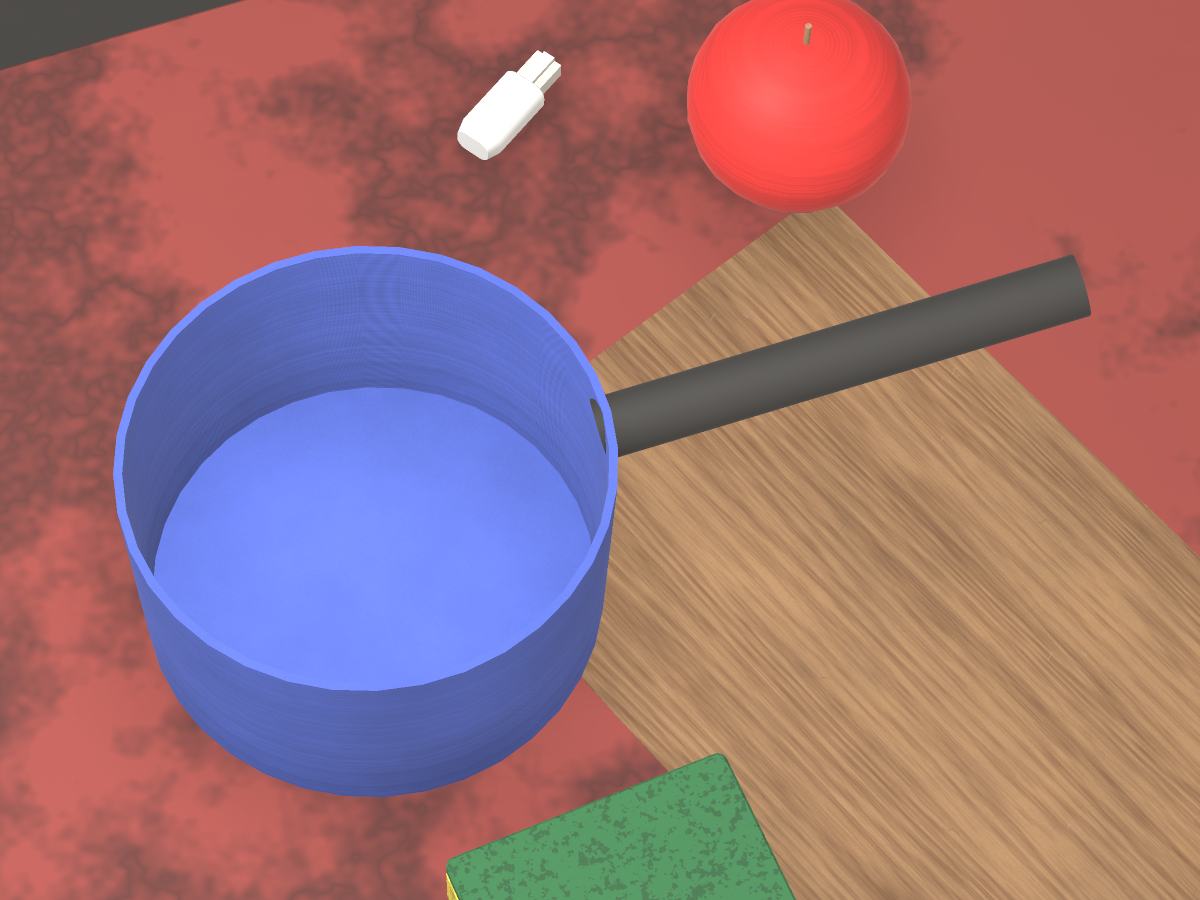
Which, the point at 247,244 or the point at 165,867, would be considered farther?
the point at 247,244

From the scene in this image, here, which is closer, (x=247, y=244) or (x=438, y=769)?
(x=438, y=769)

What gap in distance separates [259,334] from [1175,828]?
366 millimetres

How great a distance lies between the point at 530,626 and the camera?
1.198 meters

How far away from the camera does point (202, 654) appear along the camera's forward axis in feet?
3.956

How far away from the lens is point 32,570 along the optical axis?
1.309m

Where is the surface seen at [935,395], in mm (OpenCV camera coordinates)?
(125, -20, 1352)

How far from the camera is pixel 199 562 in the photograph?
4.290 ft

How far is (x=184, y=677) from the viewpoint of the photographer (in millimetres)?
1248

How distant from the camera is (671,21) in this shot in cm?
142.9

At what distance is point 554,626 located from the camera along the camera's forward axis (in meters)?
1.211

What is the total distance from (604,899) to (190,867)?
0.147 meters

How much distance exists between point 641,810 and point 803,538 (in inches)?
5.39

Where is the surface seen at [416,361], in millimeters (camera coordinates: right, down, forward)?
(-67, -32, 1325)

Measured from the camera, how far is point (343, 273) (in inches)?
50.15

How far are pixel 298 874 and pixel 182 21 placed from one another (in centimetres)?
36.1
